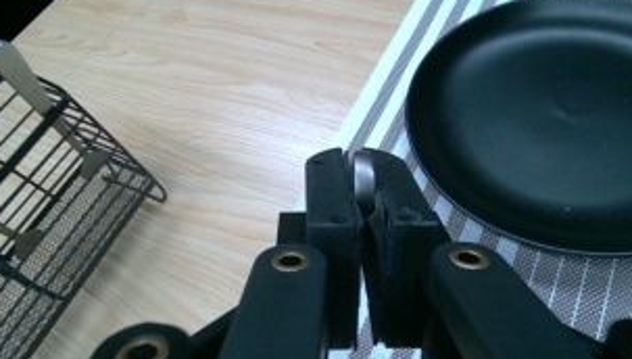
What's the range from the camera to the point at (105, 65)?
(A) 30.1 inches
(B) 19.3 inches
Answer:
B
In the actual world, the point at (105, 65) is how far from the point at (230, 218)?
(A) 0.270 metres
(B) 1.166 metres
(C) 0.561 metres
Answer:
A
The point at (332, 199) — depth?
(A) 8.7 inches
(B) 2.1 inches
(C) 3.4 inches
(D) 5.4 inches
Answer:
C
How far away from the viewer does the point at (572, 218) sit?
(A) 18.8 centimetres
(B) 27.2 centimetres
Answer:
B
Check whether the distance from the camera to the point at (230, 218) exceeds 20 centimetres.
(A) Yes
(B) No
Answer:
A
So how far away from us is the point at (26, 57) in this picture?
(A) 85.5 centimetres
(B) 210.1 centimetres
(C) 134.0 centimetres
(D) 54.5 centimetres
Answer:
D
